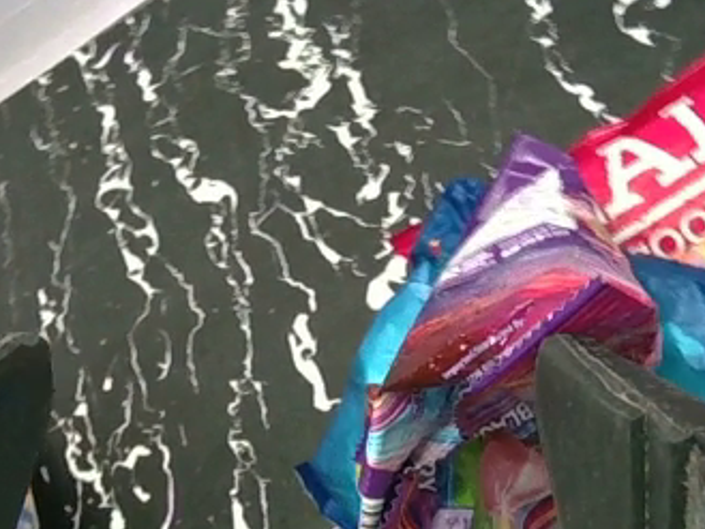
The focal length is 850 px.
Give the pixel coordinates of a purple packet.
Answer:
(511, 298)

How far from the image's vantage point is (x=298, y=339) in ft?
1.38

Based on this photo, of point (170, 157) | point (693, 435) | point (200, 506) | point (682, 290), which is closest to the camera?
point (693, 435)

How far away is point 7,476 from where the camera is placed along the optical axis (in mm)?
127

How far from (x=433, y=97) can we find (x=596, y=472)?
1.110 ft

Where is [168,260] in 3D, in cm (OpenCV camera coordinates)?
(-10.5, -0.3, 47.7)

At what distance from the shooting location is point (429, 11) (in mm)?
459

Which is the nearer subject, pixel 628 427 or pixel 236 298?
pixel 628 427

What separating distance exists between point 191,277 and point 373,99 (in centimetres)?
13.9

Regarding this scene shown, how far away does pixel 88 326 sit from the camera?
1.591ft

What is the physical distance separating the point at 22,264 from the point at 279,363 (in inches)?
8.30

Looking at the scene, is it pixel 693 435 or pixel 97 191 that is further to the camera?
pixel 97 191

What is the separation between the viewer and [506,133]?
410mm

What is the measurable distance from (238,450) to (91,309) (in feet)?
0.46

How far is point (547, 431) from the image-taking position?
0.477 feet

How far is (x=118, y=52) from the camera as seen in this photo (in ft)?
1.86

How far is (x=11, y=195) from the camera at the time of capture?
56.0 centimetres

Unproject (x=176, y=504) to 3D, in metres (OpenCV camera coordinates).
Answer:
(-0.087, 0.118, 0.415)
